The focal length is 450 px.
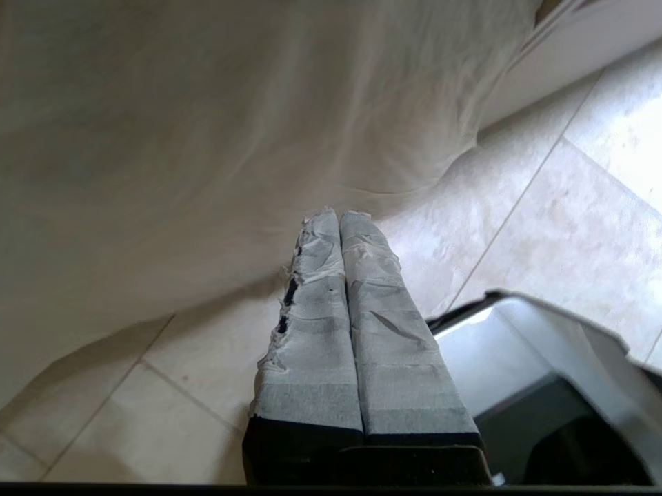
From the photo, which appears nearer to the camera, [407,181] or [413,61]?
[413,61]

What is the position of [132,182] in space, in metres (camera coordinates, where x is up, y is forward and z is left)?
(0.036, 0.239, 0.109)

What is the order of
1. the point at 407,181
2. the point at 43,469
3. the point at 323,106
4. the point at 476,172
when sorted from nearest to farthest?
the point at 323,106
the point at 407,181
the point at 43,469
the point at 476,172

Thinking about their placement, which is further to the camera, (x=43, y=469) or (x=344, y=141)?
(x=43, y=469)

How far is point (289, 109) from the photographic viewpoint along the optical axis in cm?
27.0

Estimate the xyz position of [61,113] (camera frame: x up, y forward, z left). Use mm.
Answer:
(70, 222, 139)

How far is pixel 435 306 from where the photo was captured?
30.22 inches

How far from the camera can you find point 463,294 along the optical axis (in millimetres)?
783

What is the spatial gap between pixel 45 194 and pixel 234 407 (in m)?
0.492

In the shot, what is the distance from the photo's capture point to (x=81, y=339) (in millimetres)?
275

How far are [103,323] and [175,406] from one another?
402 millimetres

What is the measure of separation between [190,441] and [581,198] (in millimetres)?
798

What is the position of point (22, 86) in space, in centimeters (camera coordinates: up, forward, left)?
(8.1, 21.5, 15.5)

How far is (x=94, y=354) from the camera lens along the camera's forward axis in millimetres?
623

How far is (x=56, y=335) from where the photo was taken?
260mm

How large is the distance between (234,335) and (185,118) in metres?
0.469

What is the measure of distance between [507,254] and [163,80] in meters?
0.712

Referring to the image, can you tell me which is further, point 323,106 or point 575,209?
point 575,209

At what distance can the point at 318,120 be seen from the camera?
0.932 feet

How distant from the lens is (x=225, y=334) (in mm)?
660

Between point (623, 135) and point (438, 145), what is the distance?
742mm

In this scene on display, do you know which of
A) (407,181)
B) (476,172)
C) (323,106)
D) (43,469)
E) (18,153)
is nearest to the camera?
(18,153)

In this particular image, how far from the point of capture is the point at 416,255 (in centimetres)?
77.9
